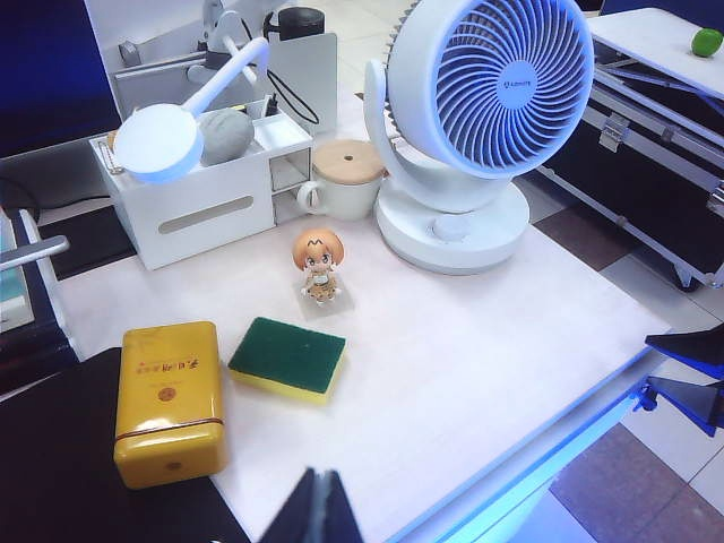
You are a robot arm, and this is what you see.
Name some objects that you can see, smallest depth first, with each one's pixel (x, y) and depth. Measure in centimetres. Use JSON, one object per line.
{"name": "white desk lamp", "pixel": [158, 143], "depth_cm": 38.5}
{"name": "yellow tin box", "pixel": [170, 428], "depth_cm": 42.6}
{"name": "black desk mat", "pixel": [60, 481], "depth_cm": 44.8}
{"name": "black monitor", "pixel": [55, 95], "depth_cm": 48.4}
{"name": "white fan", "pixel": [470, 97], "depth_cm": 51.8}
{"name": "green and yellow sponge", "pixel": [289, 360], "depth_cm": 52.1}
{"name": "anime figurine", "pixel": [316, 251], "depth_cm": 55.3}
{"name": "gray round object", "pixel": [227, 134], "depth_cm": 59.5}
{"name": "white storage box", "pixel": [206, 208], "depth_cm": 63.1}
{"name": "black desk mat", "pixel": [97, 238], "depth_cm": 68.0}
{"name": "white mug", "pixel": [321, 196], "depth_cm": 70.2}

